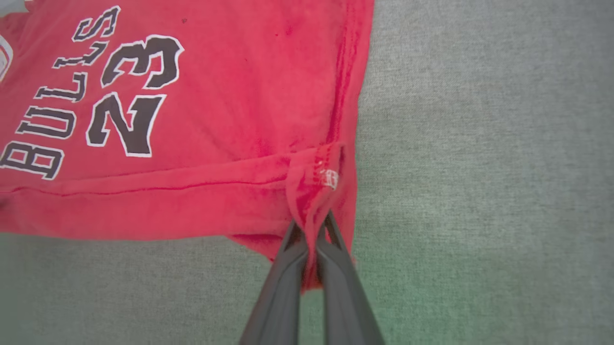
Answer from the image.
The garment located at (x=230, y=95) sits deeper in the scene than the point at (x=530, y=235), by 4.7 cm.
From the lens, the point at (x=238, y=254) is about 14.1 cm away.
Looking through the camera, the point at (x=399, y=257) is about 12.0 cm away.
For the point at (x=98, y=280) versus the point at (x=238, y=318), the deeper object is the point at (x=98, y=280).
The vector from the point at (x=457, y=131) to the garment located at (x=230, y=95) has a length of 13.8 cm.
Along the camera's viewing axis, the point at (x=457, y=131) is 12.6 cm out.
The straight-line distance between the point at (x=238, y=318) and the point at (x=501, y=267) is 14.1 cm.
